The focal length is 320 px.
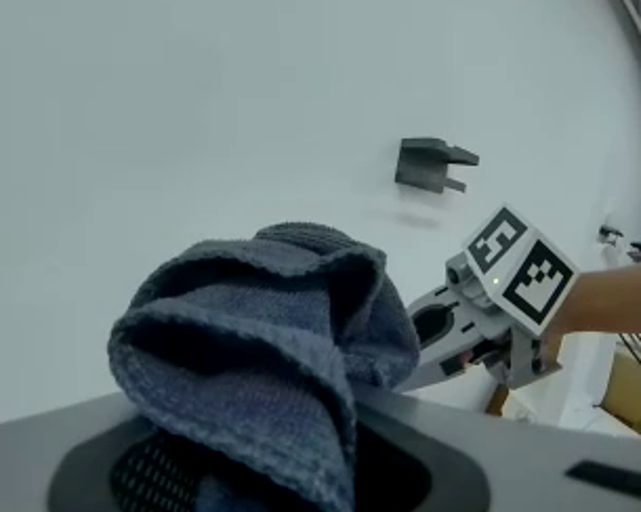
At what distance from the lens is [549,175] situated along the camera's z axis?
1090 mm

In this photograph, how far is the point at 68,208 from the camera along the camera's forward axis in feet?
1.260

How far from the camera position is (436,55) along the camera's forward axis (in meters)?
0.672

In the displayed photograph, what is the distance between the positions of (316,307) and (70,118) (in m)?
0.494

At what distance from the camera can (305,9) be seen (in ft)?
1.600

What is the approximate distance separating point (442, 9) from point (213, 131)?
0.665m

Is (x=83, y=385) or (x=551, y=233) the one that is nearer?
(x=83, y=385)

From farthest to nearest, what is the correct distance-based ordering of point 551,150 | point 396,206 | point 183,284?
point 551,150 > point 396,206 > point 183,284

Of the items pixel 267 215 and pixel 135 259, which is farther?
pixel 267 215

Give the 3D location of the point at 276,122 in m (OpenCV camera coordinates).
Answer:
(-0.073, -0.235, 0.520)

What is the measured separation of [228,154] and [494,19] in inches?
35.73

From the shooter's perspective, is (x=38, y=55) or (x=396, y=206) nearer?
(x=38, y=55)

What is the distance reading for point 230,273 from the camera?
9.6 centimetres

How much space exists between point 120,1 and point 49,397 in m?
0.710

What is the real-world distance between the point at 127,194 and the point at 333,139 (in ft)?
1.269

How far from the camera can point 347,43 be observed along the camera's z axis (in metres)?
0.549

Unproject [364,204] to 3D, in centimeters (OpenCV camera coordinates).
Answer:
(9.4, -10.7, 66.4)

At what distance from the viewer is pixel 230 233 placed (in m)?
0.533

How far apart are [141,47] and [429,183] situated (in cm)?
66.1

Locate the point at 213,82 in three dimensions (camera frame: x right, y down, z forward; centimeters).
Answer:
(-16.7, -28.3, 44.6)

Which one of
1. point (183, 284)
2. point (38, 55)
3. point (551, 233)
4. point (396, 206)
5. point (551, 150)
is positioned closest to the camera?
point (183, 284)

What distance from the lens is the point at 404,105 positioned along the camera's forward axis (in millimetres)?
656

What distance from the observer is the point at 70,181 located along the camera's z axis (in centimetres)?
37.5
